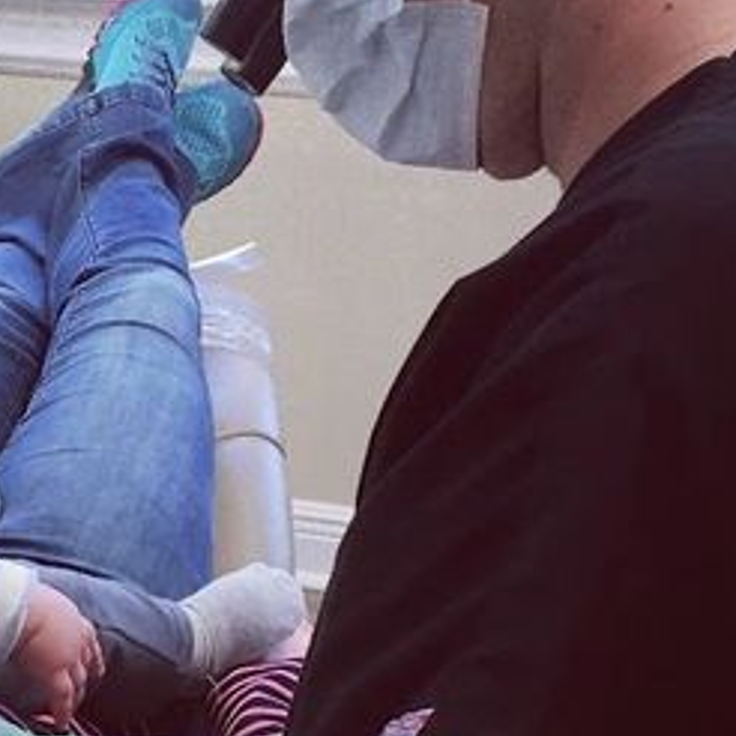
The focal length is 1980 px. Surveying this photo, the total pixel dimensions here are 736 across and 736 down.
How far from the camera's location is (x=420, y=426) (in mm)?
824

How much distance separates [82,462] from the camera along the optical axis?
5.10 feet

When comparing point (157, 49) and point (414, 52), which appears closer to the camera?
point (414, 52)

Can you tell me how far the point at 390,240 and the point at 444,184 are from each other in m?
0.11

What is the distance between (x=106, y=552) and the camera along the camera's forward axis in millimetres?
1500

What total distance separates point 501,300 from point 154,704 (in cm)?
72

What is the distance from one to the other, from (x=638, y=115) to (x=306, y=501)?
203cm

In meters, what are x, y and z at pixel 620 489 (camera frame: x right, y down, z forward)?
(0.09, 0.04, 0.69)

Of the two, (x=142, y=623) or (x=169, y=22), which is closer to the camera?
(x=142, y=623)

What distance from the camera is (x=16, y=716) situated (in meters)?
1.35

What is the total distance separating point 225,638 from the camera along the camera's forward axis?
1444mm

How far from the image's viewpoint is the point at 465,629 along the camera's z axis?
71 centimetres

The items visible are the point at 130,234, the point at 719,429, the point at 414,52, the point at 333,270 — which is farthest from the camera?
the point at 333,270

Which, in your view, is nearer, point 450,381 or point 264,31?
point 450,381

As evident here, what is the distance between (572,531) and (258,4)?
21.3 inches

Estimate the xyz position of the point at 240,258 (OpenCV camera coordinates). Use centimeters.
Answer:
(-13, -11, 203)

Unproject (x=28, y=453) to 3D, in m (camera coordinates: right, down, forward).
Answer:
(-0.28, 0.07, 1.60)

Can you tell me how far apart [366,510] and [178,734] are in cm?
72

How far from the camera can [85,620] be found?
135 cm

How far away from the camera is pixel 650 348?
2.29ft

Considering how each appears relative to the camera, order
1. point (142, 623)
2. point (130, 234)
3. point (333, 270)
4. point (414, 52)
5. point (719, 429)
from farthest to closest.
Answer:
point (333, 270) → point (130, 234) → point (142, 623) → point (414, 52) → point (719, 429)

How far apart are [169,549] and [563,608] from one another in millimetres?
879

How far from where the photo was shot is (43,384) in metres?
1.70
